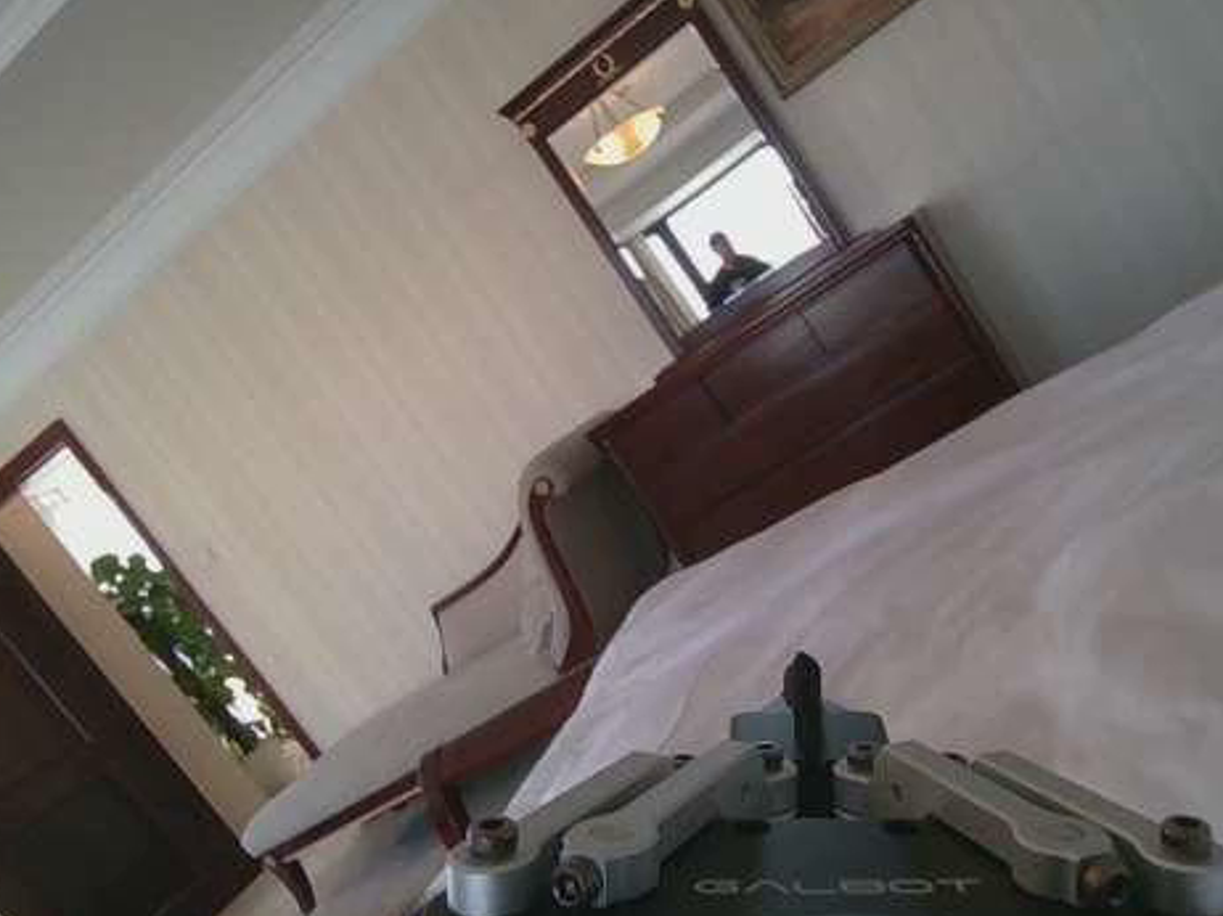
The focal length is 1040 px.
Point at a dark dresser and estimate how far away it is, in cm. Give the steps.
Position in the image: (848, 366)
Edge pixels: (636, 485), (963, 299)
Size in the image = sqrt((963 - 636)^2 + (485 - 299)^2) = 376 px
Actual size ≈ 112.0 cm
Distance from the camera = focal length * actual size / size in the image = 1040 * 112.0 / 376 = 309.8 cm
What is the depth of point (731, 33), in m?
3.192
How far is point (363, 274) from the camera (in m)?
3.723
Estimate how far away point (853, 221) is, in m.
3.300
